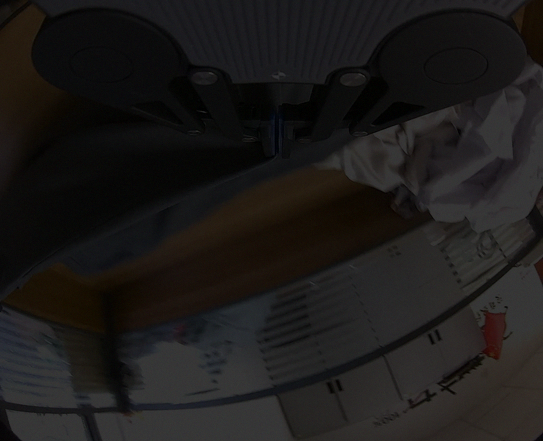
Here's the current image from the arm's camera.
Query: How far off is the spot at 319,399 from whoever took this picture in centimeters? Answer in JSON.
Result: {"value_cm": 162.5}
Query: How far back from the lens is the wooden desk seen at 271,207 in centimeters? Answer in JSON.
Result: {"value_cm": 51.1}
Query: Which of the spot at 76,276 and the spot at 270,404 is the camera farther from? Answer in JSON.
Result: {"value": "spot at 270,404"}
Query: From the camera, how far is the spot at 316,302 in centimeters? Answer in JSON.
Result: {"value_cm": 50.2}
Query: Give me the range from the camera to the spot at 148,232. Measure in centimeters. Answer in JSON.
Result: {"value_cm": 41.5}
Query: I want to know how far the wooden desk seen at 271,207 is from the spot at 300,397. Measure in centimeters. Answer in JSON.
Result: {"value_cm": 191.8}
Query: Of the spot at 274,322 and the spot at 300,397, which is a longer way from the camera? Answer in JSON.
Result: {"value": "spot at 300,397"}
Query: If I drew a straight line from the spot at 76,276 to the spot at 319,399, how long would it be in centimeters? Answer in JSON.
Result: {"value_cm": 196.6}
